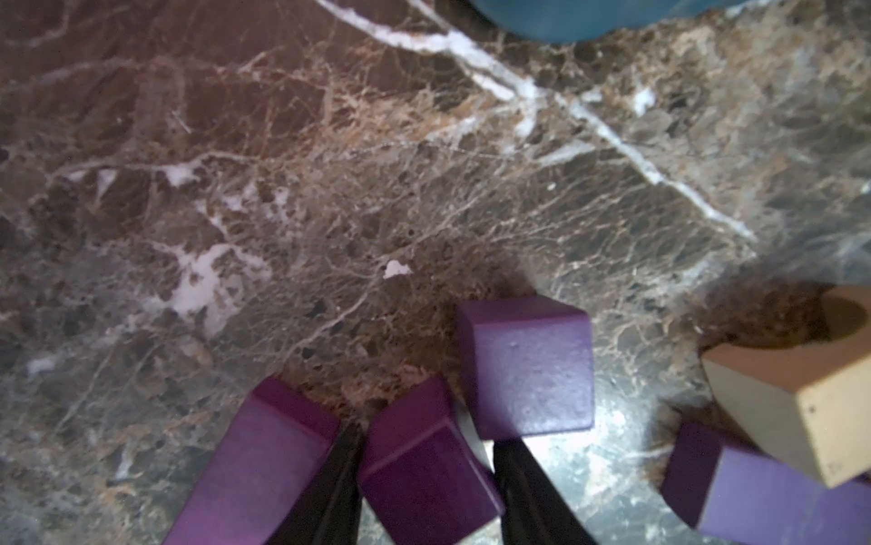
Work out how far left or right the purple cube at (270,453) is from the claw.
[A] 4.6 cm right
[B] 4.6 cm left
[B]
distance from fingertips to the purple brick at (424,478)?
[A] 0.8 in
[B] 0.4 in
[A]
